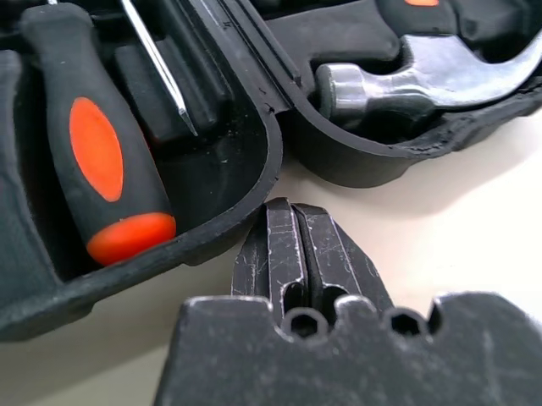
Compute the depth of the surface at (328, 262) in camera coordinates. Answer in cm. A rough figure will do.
7cm, roughly.
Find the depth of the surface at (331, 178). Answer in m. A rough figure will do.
Around 0.12m.
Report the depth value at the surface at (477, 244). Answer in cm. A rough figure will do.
It's 12cm away.
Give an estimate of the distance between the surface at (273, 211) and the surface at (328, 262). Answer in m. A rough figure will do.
Roughly 0.02m.
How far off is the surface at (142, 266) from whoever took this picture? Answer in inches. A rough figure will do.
Maybe 3in.
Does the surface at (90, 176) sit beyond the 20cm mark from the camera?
no
